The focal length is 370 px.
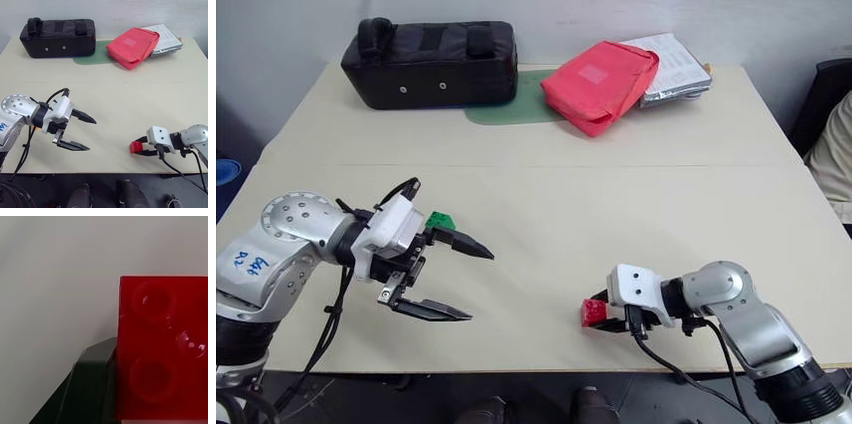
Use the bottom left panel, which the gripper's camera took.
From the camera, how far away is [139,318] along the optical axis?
80mm

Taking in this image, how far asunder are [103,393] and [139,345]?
1.5cm

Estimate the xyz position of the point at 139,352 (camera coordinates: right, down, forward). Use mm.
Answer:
(8, 7, 78)

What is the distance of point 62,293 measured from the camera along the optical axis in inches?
5.06

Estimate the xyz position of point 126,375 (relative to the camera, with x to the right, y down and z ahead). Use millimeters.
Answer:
(5, 12, 78)

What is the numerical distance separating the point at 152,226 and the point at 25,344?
60mm

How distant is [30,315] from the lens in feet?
0.417

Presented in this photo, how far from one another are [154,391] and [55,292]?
6.5 centimetres

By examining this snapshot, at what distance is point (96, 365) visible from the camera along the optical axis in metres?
0.076

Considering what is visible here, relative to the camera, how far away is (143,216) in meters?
0.137

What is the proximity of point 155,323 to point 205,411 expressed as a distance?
2.1cm

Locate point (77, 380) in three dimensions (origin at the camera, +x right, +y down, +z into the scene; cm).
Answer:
(-0.5, 1.1, 7.3)

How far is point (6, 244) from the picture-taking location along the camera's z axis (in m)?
0.140

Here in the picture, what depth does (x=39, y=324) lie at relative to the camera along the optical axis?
4.93 inches

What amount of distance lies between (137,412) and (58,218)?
0.089m

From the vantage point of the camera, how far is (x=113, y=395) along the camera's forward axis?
0.253 feet

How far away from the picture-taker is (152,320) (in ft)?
0.259

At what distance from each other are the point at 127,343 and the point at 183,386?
0.049 ft
